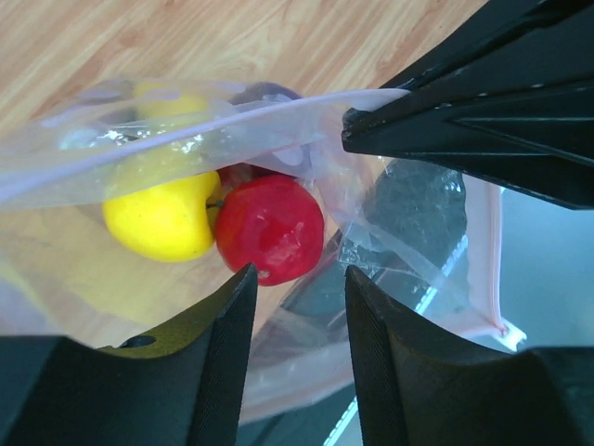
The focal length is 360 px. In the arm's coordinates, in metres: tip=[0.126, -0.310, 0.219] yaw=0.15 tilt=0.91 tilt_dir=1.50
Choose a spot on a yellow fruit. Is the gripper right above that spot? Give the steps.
Yellow fruit: at (160, 222)
Where the gripper would land: (263, 259)
Gap right in the picture ≈ -0.063 m
Gap up in the picture ≈ 0.023 m
Picture right, in the arm's axes = (cos(yaw), sin(yaw)) = (cos(0.15), sin(0.15)) = (0.989, 0.149)
Picture up, in the arm's axes = (-sin(yaw), cos(yaw)) = (-0.149, 0.989)
Move = gap right · picture right + gap up · picture up = -0.063 · (0.989, 0.149) + 0.023 · (-0.149, 0.989) = (-0.066, 0.013) m
Target = tip + move = (0.126, -0.310) + (-0.066, 0.013) = (0.060, -0.297) m
Distance to move = √((-0.066)² + 0.013²) = 0.067 m
Lined up (within 0.02 m)? 0.067 ≥ 0.02, so no
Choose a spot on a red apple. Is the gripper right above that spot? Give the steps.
Red apple: at (269, 227)
Where the gripper would land: (263, 259)
Gap right in the picture ≈ 0.004 m
Gap up in the picture ≈ 0.021 m
Picture right, in the arm's axes = (cos(yaw), sin(yaw)) = (cos(0.15), sin(0.15)) = (0.989, 0.149)
Picture up, in the arm's axes = (-sin(yaw), cos(yaw)) = (-0.149, 0.989)
Move = gap right · picture right + gap up · picture up = 0.004 · (0.989, 0.149) + 0.021 · (-0.149, 0.989) = (0.001, 0.021) m
Target = tip + move = (0.126, -0.310) + (0.001, 0.021) = (0.127, -0.289) m
Distance to move = √(0.001² + 0.021²) = 0.021 m
Lined up (within 0.02 m)? 0.021 ≥ 0.02, so no
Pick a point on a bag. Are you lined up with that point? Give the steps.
Bag: at (71, 281)
Where the gripper would land: (263, 259)
Gap right in the picture ≈ -0.146 m
Gap up in the picture ≈ -0.027 m
Picture right, in the arm's axes = (cos(yaw), sin(yaw)) = (cos(0.15), sin(0.15)) = (0.989, 0.149)
Picture up, in the arm's axes = (-sin(yaw), cos(yaw)) = (-0.149, 0.989)
Move = gap right · picture right + gap up · picture up = -0.146 · (0.989, 0.149) + (-0.027) · (-0.149, 0.989) = (-0.140, -0.048) m
Target = tip + move = (0.126, -0.310) + (-0.140, -0.048) = (-0.014, -0.358) m
Distance to move = √((-0.140)² + (-0.048)²) = 0.148 m
Lined up (within 0.02 m)? 0.148 ≥ 0.02, so no
